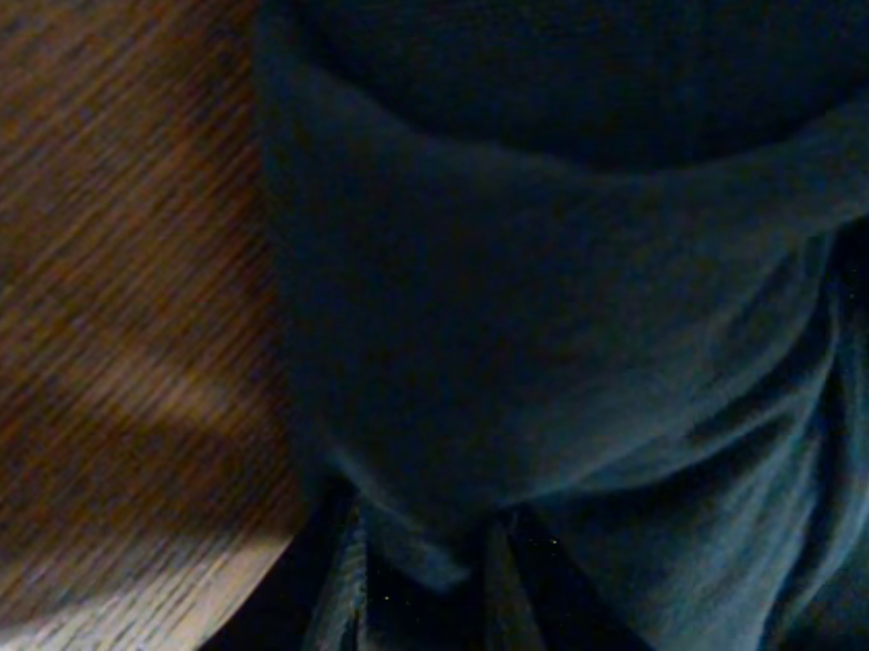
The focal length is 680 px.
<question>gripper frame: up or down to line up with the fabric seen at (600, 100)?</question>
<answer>up</answer>
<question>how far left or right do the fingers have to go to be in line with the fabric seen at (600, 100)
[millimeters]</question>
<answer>right: 20 millimeters</answer>
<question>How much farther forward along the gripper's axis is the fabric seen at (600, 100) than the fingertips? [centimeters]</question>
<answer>roughly 0.6 centimeters</answer>
